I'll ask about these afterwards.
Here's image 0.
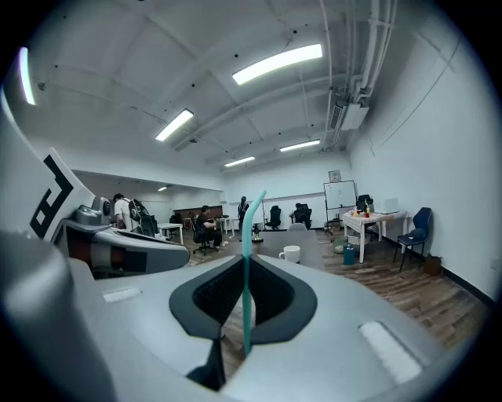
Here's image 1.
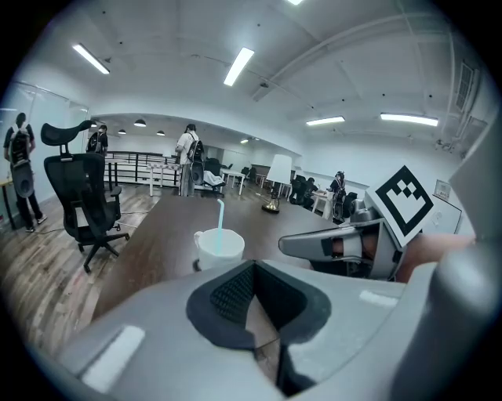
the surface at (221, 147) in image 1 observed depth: 16.3 ft
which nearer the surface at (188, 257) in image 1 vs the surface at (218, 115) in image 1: the surface at (188, 257) in image 1
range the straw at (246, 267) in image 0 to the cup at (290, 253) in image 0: 2.1 ft
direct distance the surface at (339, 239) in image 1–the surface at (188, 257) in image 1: 1.1 ft
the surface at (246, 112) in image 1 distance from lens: 10.6 ft
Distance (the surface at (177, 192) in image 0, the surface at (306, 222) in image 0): 18.5 ft
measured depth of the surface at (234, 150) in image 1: 17.2 ft
